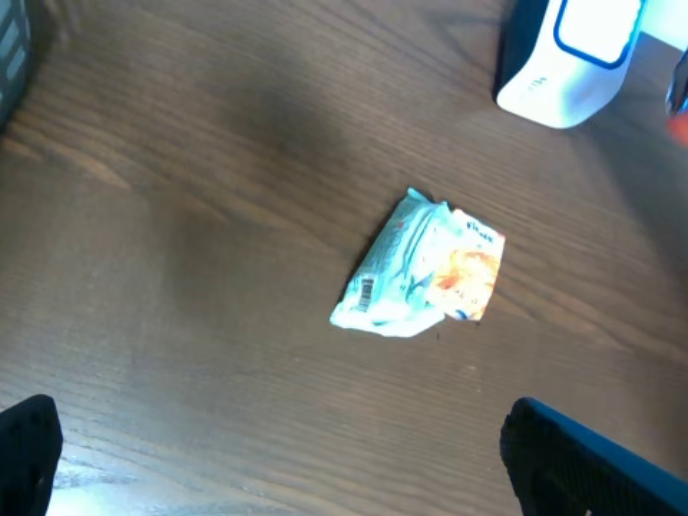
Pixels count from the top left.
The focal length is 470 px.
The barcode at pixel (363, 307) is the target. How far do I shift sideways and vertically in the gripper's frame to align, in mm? Go 61mm to the right and 107mm down.
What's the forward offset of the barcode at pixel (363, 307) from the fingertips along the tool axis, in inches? Roughly 8.5in ahead of the tips.
